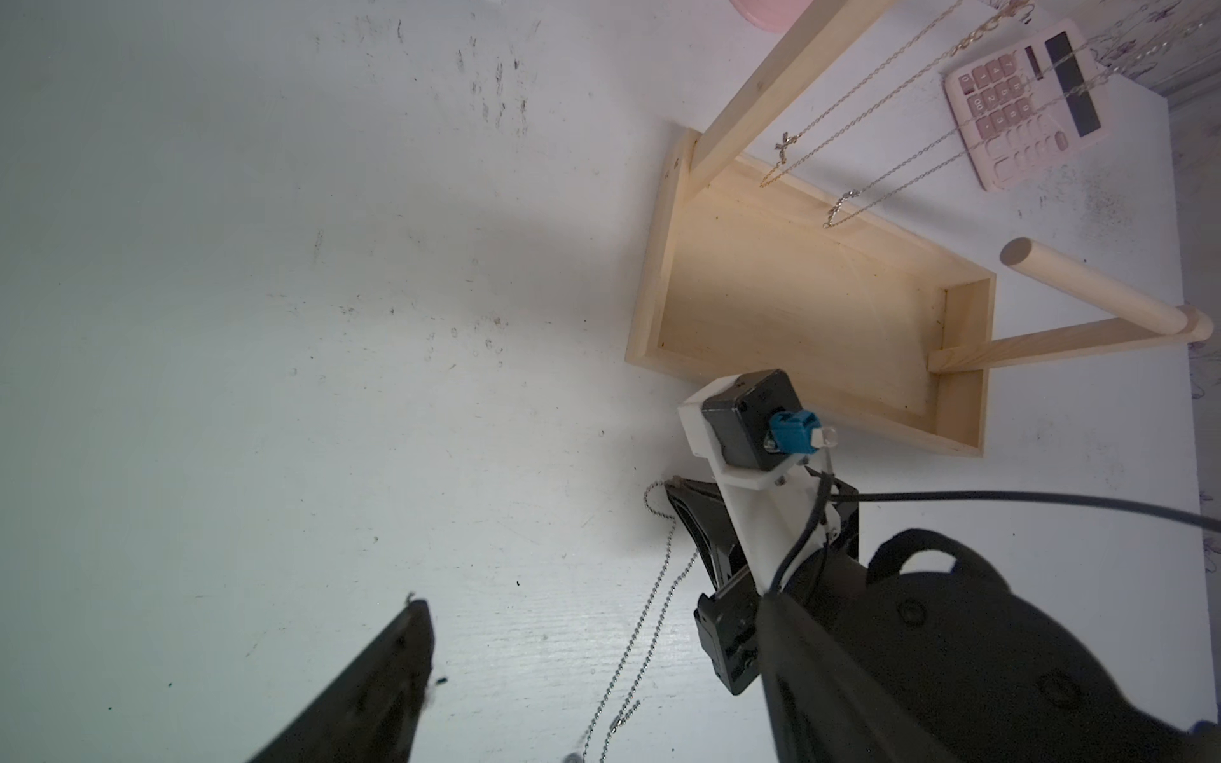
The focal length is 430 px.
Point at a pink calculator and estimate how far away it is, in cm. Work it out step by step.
Position in the image: (1027, 125)
Endpoints: (1006, 48), (1058, 164)
Apparent size = sqrt((1058 - 1006)^2 + (164 - 48)^2) = 127 px
Real size ≈ 12.0 cm
Distance = focal length * real size / apparent size = 430 * 12.0 / 127 = 40.6 cm
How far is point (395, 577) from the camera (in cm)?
24.6
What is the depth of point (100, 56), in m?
0.226
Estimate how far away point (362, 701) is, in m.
0.067
